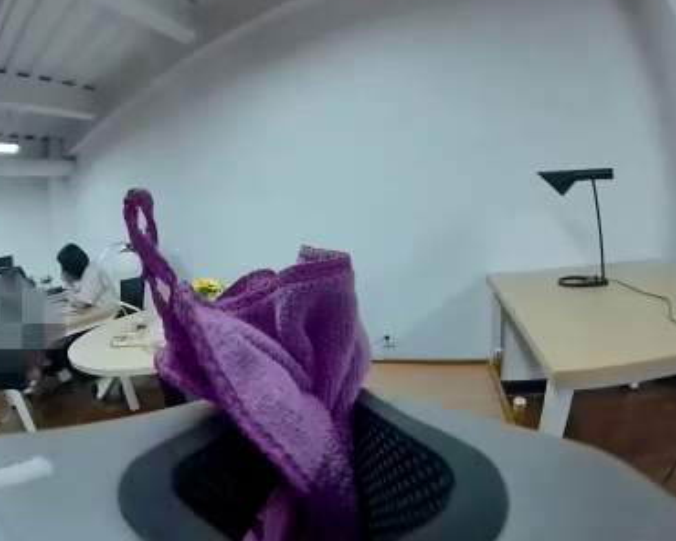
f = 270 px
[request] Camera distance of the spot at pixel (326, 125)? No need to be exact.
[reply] About 122 centimetres
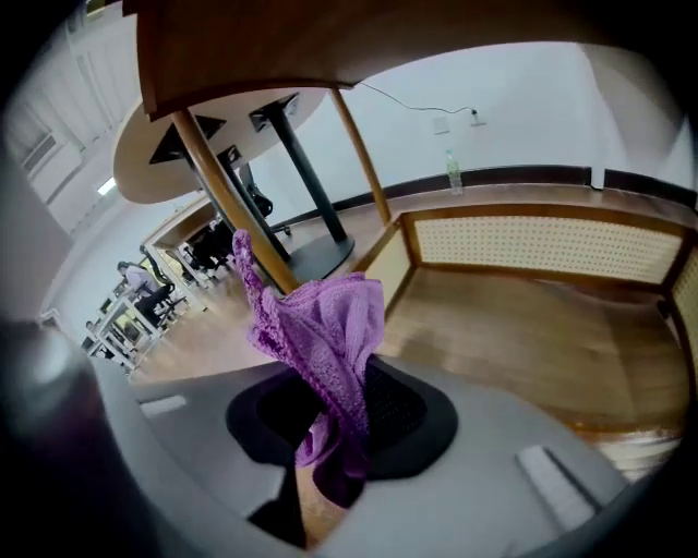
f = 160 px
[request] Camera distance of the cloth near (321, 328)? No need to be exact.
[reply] About 9 centimetres
